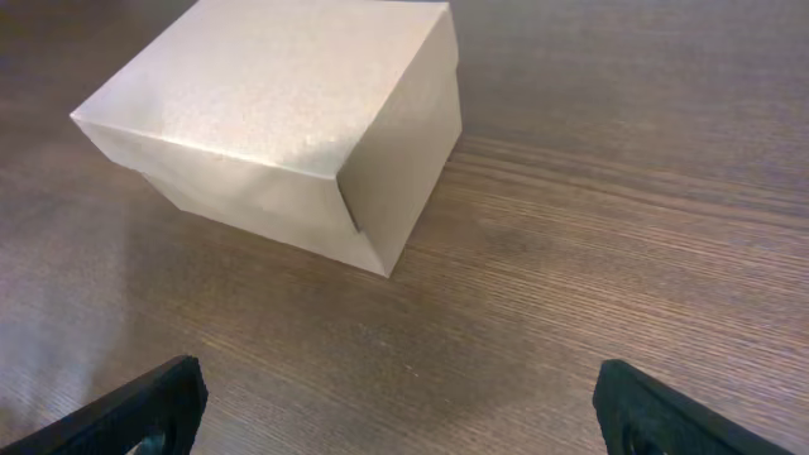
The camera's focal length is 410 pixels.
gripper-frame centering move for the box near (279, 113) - 6.2 centimetres to the left, 3.7 centimetres up
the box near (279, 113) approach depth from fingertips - 13.9 centimetres
